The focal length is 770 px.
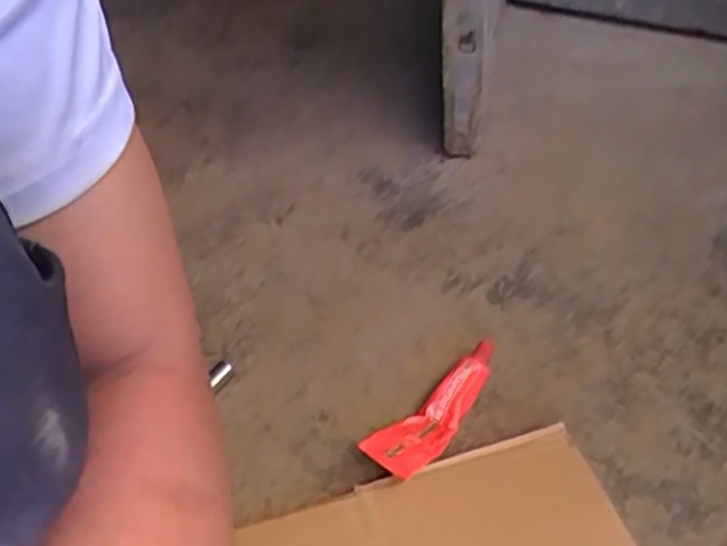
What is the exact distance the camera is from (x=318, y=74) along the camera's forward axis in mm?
1073

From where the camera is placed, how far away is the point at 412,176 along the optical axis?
2.749 feet

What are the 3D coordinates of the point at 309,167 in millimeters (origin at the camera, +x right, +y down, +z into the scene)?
(-62, -121, 882)

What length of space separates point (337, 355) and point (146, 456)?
0.362 m

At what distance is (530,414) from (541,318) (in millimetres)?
113

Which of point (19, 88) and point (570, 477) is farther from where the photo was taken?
point (570, 477)

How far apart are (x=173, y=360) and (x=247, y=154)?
25.72 inches

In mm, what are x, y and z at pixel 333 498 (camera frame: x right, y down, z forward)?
(-20, 155, 533)

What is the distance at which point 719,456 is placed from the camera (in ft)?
1.815

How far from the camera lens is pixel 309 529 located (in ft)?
1.693

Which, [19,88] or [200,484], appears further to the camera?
[200,484]

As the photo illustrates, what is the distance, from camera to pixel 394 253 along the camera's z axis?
744 mm

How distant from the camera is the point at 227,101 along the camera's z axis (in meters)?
1.061

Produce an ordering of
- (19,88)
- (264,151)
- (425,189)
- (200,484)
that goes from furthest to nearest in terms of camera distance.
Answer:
(264,151)
(425,189)
(200,484)
(19,88)

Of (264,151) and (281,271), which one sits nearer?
(281,271)

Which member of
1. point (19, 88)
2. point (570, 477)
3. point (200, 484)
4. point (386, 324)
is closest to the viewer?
point (19, 88)

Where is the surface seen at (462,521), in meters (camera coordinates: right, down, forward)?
(0.064, 0.160, 0.497)

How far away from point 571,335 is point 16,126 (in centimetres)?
50.4

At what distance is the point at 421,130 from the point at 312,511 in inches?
20.91

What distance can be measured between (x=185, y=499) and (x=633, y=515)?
353 mm

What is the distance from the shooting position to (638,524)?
51.8 centimetres

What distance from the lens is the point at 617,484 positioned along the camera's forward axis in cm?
53.5

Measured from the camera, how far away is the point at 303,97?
1.039 meters
